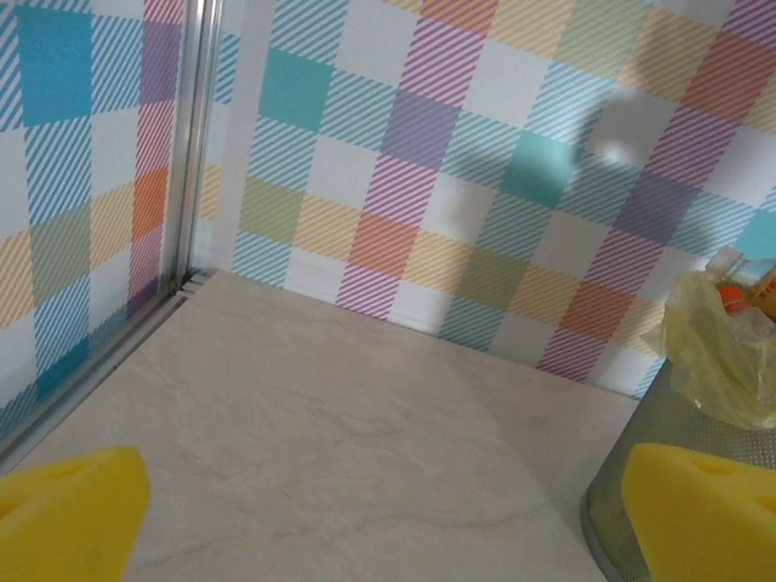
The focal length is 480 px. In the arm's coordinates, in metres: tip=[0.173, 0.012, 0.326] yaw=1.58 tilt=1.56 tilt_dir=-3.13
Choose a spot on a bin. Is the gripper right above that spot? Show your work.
Bin: pixel (679, 418)
Where the gripper would land: below the picture
Gap right in the picture ≈ 0.323 m
Gap up in the picture ≈ 0.266 m
Picture right, in the arm's axes = (cos(yaw), sin(yaw)) = (cos(1.58), sin(1.58)) = (-0.009, 1.000)
Picture up, in the arm's axes = (-sin(yaw), cos(yaw)) = (-1.000, -0.009)
Move = gap right * picture right + gap up * picture up = 0.323 * (-0.009, 1.000) + 0.266 * (-1.000, -0.009) = (-0.269, 0.321) m
Goal = tip + move = (0.173, 0.012) + (-0.269, 0.321) = (-0.096, 0.333) m
Length of the move = sqrt((-0.269)^2 + 0.321^2) = 0.419 m
Lined up (within 0.02 m)? 0.419 >= 0.02, so no
